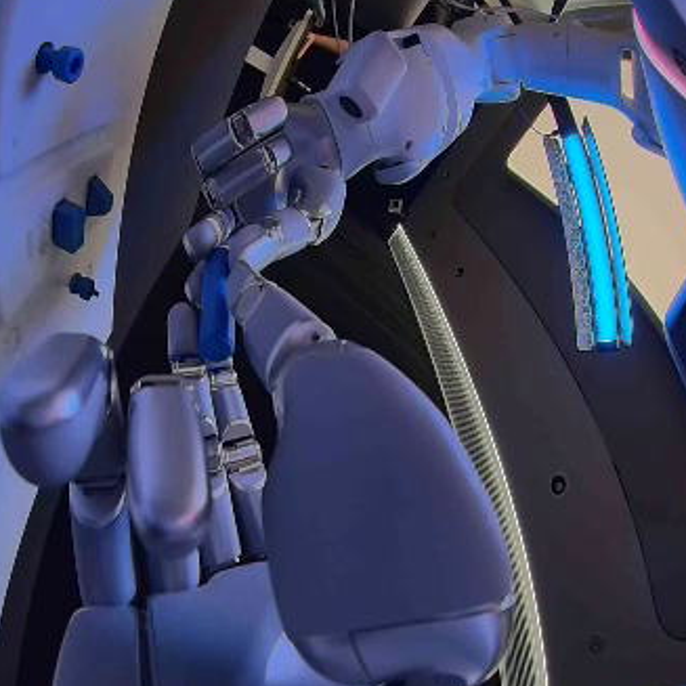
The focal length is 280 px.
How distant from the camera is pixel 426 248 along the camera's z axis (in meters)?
2.70

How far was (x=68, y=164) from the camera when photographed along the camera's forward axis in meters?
0.10

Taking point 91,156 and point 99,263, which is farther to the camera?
point 99,263

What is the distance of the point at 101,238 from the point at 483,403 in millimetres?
2021

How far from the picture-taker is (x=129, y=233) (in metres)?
0.28

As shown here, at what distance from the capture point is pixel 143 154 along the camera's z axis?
0.746 ft

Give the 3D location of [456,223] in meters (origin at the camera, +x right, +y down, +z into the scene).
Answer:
(1.039, -0.877, 2.445)

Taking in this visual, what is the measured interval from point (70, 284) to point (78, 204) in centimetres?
5.0

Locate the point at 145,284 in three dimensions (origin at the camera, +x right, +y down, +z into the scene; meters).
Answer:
(-0.371, -0.103, 0.452)

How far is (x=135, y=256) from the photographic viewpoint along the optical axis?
0.33 meters

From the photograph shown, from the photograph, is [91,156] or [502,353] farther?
[502,353]

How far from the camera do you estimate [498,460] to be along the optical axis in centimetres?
154.5

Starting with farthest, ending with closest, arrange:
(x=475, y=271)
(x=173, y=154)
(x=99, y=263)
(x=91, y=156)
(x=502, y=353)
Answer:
(x=475, y=271) → (x=502, y=353) → (x=173, y=154) → (x=99, y=263) → (x=91, y=156)

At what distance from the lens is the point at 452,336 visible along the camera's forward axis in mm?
2172

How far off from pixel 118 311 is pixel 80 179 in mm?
264

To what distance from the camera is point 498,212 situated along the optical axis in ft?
6.71

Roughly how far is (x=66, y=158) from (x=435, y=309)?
2.42 m

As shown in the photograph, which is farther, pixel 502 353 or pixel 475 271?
pixel 475 271

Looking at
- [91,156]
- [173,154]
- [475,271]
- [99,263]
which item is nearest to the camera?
[91,156]

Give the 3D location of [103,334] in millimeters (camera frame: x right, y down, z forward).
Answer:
(-298, -19, 273)

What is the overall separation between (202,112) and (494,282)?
6.828 feet

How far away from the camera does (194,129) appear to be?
374 mm
